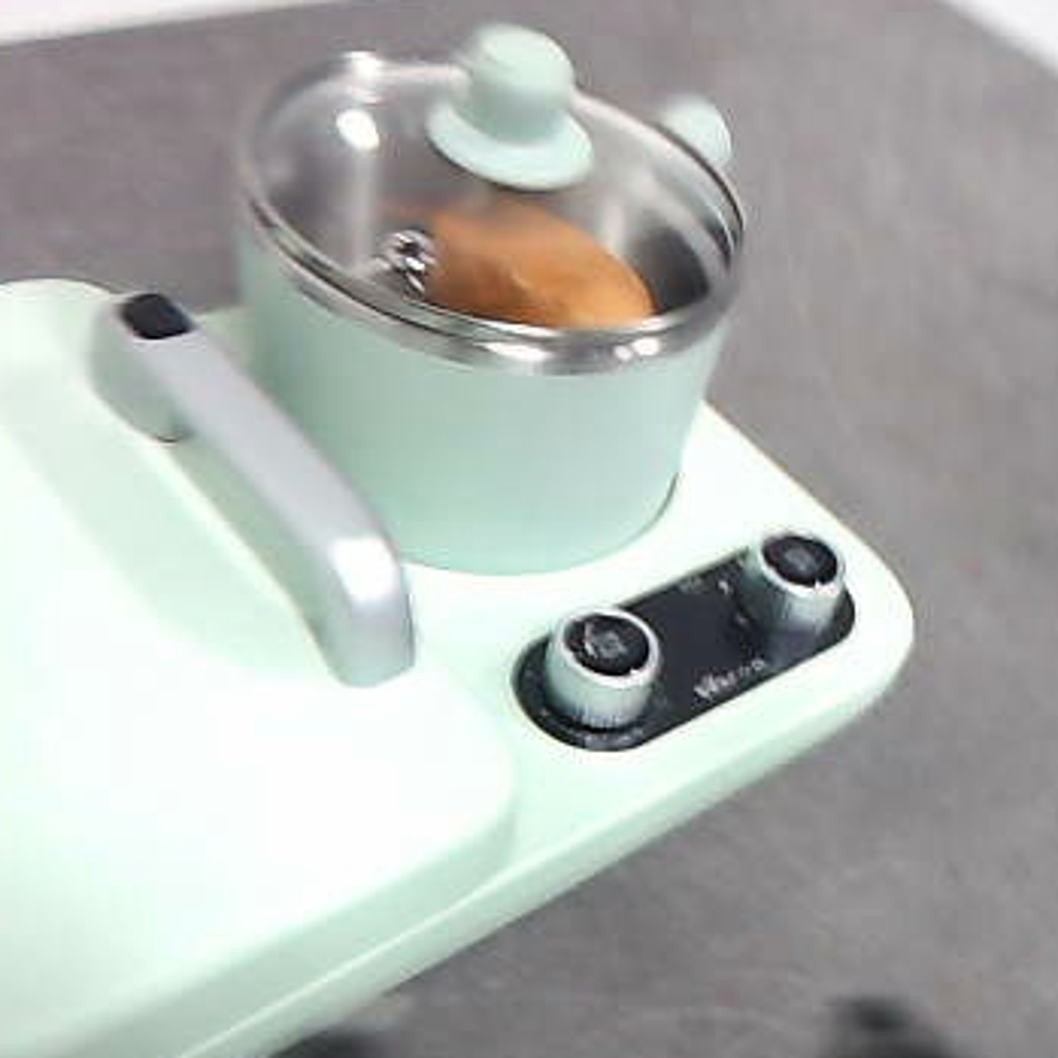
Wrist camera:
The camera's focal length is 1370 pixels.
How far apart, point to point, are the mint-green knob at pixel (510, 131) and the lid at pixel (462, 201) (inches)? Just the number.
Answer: 1.3
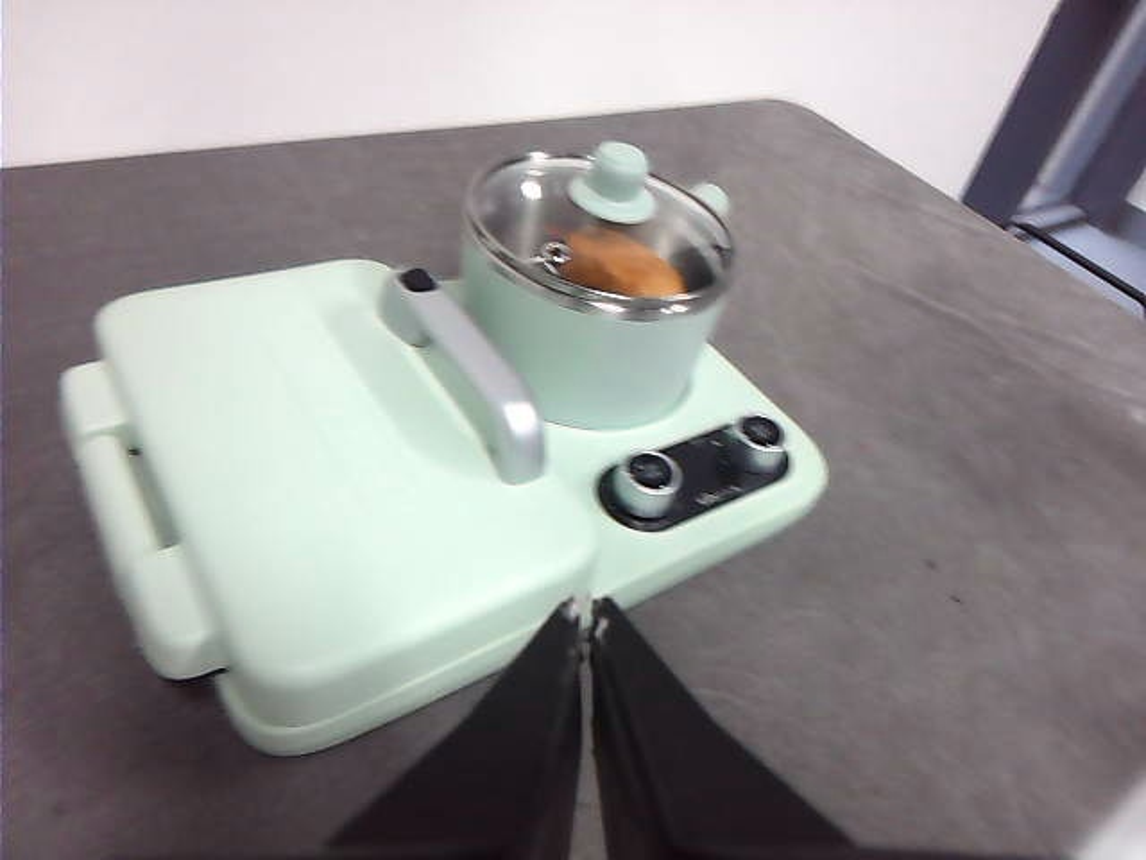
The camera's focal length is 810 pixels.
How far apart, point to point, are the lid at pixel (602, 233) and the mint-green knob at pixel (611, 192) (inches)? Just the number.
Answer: 1.2
